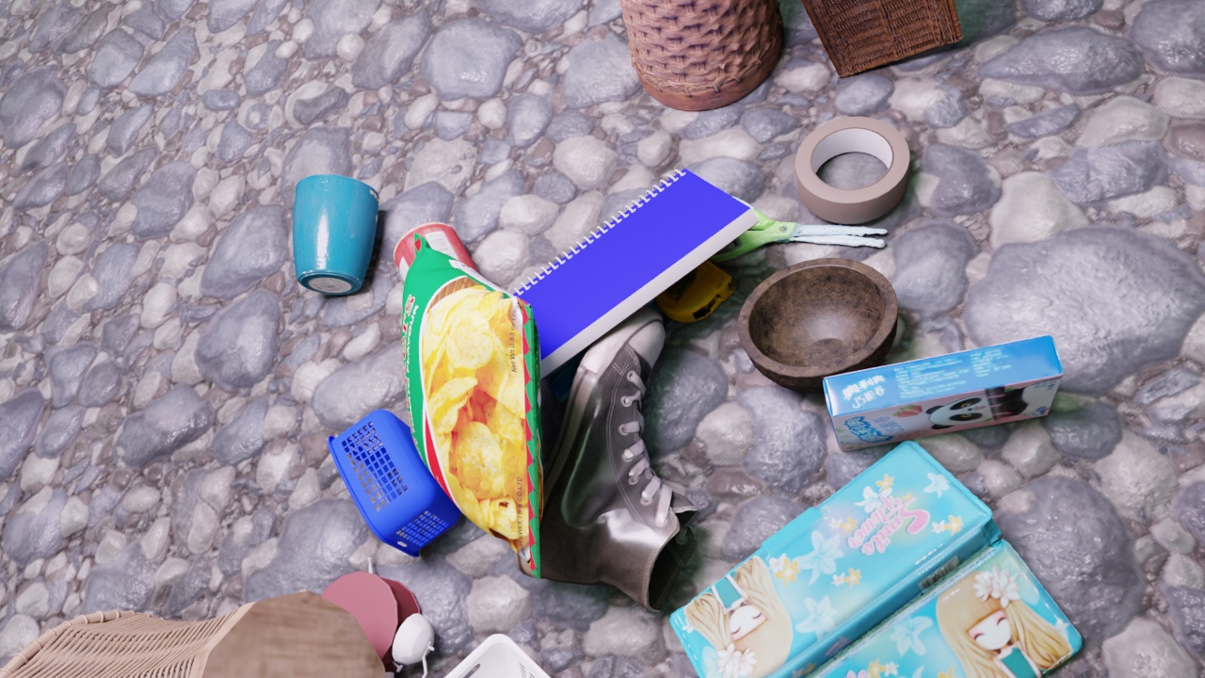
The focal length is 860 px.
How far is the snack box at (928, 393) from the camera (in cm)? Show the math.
Edges: (830, 415), (1062, 372)
Real size ≈ 17.1 cm
Apparent size = √((1062 − 830)² + (415 − 372)²) = 236 px
Depth = focal length × real size ÷ apparent size = 860 × 17.1 ÷ 236 = 62.3 cm
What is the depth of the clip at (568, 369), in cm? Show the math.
Edges: (542, 398), (658, 311)
Real size ≈ 12.3 cm
Apparent size = √((658 − 542)² + (398 − 311)²) = 145 px
Depth = focal length × real size ÷ apparent size = 860 × 12.3 ÷ 145 = 73.0 cm
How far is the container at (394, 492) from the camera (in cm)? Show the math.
Edges: (356, 423), (428, 544)
Real size ≈ 12.1 cm
Apparent size = √((428 − 356)² + (544 − 423)²) = 141 px
Depth = focal length × real size ÷ apparent size = 860 × 12.1 ÷ 141 = 73.8 cm
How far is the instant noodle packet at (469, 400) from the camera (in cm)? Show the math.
Edges: (425, 225), (538, 576)
Real size ≈ 28.3 cm
Apparent size = √((538 − 425)² + (576 − 225)²) = 369 px
Depth = focal length × real size ÷ apparent size = 860 × 28.3 ÷ 369 = 66.0 cm
